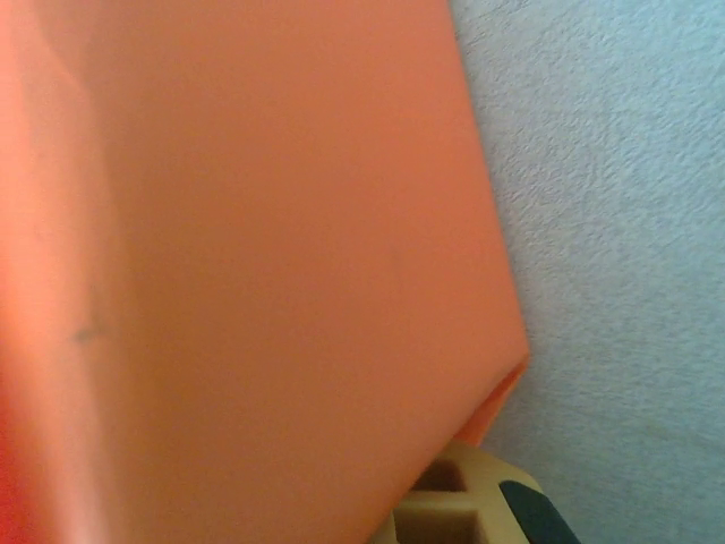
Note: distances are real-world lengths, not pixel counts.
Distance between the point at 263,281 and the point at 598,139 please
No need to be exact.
5 cm
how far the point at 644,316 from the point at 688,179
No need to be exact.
I'd say 2 cm.
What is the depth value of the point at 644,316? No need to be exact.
It's about 7 cm away.
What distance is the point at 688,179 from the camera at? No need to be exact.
It's about 6 cm away.
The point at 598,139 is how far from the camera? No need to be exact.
About 7 cm from the camera.
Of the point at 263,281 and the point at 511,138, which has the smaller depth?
the point at 263,281
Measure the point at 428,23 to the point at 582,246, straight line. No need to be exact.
About 5 cm.
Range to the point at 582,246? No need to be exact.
Approximately 7 cm.
